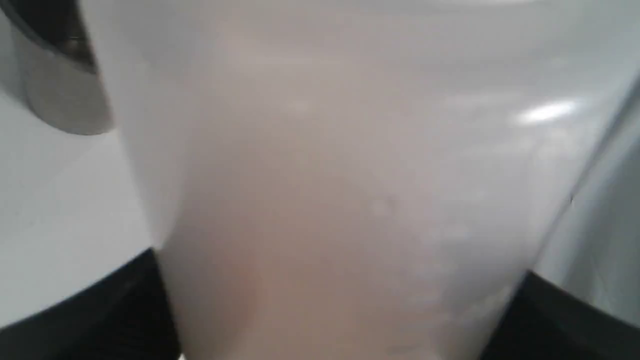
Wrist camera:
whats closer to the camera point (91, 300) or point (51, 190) point (91, 300)
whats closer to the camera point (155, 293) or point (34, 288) point (155, 293)
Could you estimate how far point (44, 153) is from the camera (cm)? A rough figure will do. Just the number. 26
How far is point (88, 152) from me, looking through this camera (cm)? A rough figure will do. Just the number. 27
